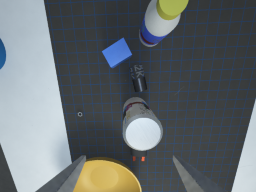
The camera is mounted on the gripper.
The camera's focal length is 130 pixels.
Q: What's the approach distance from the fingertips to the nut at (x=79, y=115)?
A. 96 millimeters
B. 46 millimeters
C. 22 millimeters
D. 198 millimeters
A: D. 198 millimeters
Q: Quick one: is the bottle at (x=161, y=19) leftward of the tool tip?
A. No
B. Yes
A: A. No
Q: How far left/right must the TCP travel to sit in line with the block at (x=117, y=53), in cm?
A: left by 2.0 centimeters
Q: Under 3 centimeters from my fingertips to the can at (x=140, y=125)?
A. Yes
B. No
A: B. No
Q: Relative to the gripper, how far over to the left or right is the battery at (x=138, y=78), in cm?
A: right by 1.9 centimeters
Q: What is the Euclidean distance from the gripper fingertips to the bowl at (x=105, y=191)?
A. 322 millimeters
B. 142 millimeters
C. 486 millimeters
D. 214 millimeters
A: A. 322 millimeters
